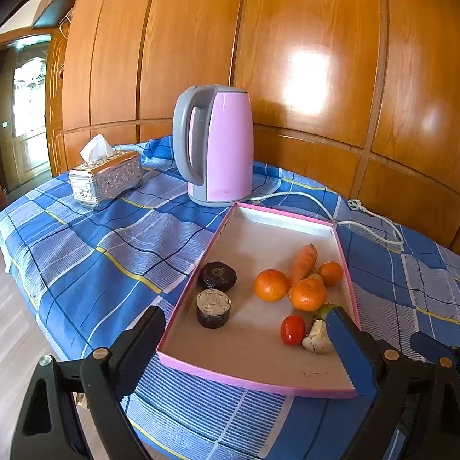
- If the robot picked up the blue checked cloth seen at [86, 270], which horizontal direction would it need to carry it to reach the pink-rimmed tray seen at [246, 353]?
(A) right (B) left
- (A) right
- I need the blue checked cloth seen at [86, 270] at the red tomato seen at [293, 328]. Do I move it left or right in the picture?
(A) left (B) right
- (B) right
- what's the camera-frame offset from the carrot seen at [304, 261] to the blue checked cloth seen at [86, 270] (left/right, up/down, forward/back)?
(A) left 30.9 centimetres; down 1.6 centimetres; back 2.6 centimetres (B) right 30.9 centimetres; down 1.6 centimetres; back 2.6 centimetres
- (A) left 30.9 centimetres; down 1.6 centimetres; back 2.6 centimetres
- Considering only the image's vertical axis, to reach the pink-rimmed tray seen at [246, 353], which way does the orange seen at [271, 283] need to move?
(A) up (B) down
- (B) down
